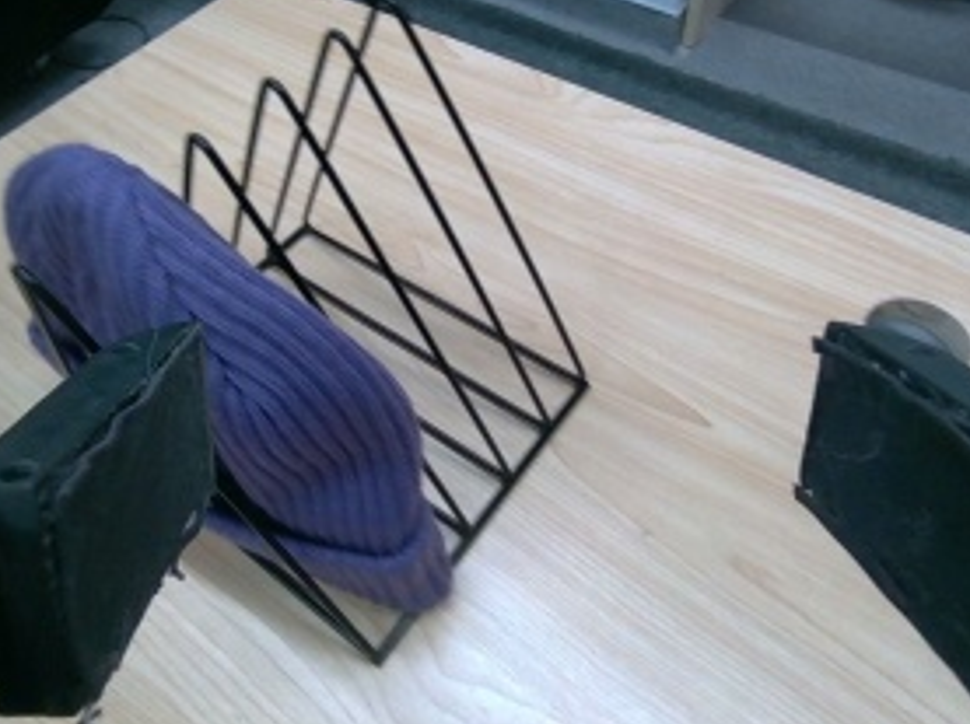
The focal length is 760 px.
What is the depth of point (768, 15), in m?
1.539
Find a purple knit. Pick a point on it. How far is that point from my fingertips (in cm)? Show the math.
Where the fingertips would meet: at (503, 355), depth: about 11.2 cm
Purple knit: at (120, 250), depth: about 20.3 cm
Ahead = object depth - fingertip depth = 20.3 - 11.2 = 9.1 cm
Right of the fingertips: about -9.5 cm
Down from the fingertips: about -2.3 cm
Straight-line distance = sqrt(ahead^2 + right^2 + down^2) = sqrt(9.1^2 + (-9.5)^2 + (-2.3)^2) = 13.4 cm
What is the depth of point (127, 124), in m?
0.520
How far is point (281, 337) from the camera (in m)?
0.211
